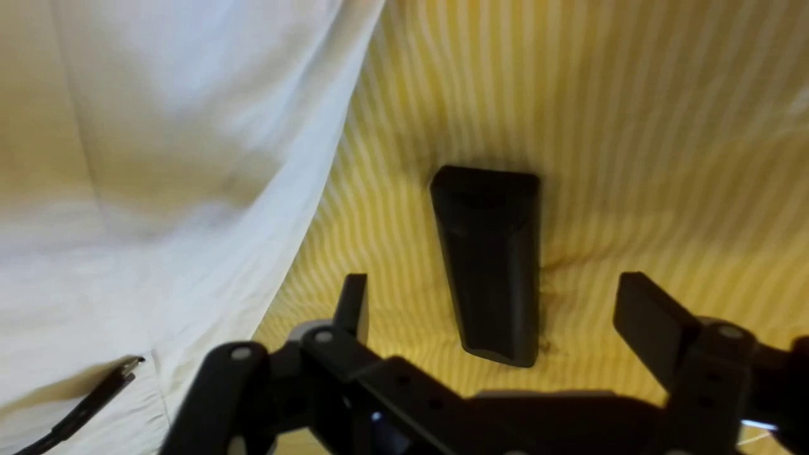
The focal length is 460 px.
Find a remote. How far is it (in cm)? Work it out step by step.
Pixel: (488, 272)
Endpoints: (445, 266), (539, 267)
Apparent size = √((539 − 445)² + (267 − 266)²) = 94 px
Real size ≈ 5.2 cm
Distance = focal length × real size / apparent size = 460 × 5.2 / 94 = 25.4 cm
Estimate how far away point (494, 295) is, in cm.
26.8
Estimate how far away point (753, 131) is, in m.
0.175
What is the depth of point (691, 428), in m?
0.075
